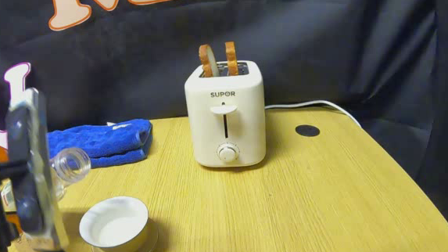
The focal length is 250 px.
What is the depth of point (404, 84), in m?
0.502
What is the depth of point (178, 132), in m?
0.601
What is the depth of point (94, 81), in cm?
61.0
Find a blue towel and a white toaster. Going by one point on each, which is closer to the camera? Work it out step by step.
Blue towel: at (114, 143), depth ≈ 49.1 cm
White toaster: at (225, 98), depth ≈ 35.8 cm
Depths: 35.8 < 49.1
Answer: white toaster
